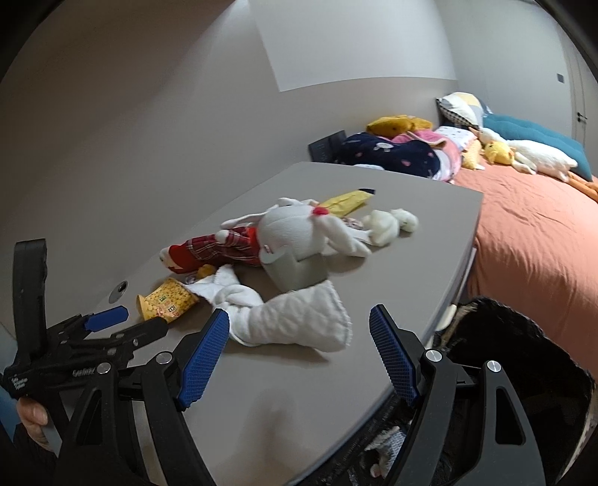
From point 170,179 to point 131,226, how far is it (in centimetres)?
13.8

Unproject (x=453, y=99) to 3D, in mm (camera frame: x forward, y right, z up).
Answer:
(1186, 1195, 1180)

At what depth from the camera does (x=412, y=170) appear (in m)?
0.50

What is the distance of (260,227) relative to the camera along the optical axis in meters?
0.26

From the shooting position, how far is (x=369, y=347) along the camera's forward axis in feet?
0.62

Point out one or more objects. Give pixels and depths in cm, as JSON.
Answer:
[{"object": "yellow pouch", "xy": [168, 300], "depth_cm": 28.6}, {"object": "white quilted cloth", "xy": [295, 317], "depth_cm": 18.3}, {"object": "plush rabbit", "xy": [295, 228], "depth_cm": 23.8}, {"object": "grey table", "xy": [299, 392], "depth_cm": 17.3}]

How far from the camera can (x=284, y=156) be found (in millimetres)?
608

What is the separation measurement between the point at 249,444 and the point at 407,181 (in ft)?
1.55

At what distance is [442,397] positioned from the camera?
1.98 inches

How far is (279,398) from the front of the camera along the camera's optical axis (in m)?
0.17

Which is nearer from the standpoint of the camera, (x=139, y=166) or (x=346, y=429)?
(x=346, y=429)

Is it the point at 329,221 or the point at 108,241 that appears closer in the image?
the point at 329,221

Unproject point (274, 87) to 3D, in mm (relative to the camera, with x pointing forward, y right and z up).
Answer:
(504, -68, 442)

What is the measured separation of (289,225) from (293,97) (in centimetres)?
51.9

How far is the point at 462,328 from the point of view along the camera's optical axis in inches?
9.68

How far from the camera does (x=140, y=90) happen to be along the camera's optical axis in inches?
11.92

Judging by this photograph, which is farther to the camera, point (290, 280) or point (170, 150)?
point (170, 150)

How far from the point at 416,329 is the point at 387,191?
275mm
